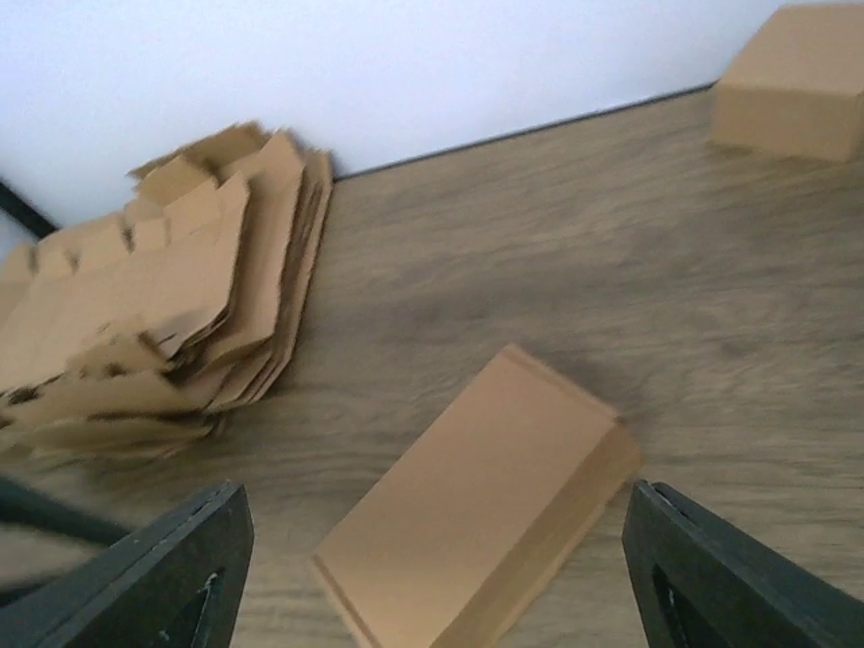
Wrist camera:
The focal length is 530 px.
Question: Is the gap between the fingertips and the small cube-like carton at (797, 81) smaller than 10 inches?
Answer: no

